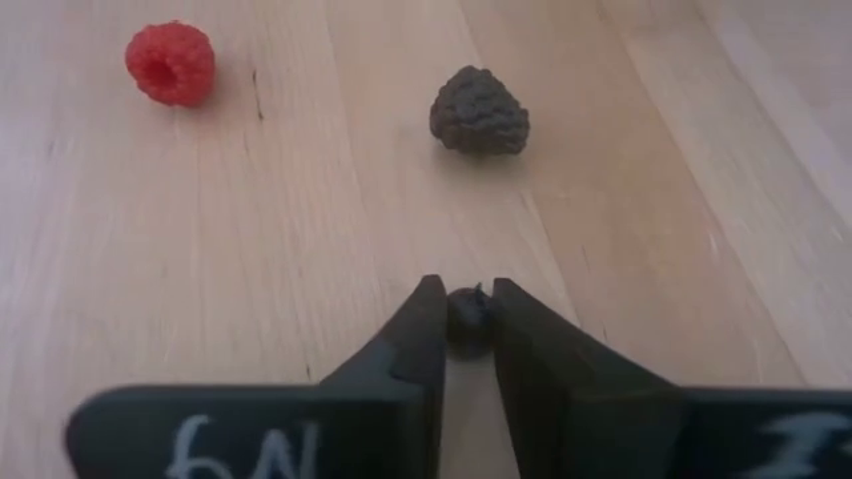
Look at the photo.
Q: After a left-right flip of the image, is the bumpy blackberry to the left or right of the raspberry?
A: Left
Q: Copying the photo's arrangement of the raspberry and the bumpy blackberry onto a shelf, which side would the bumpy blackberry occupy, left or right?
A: Right
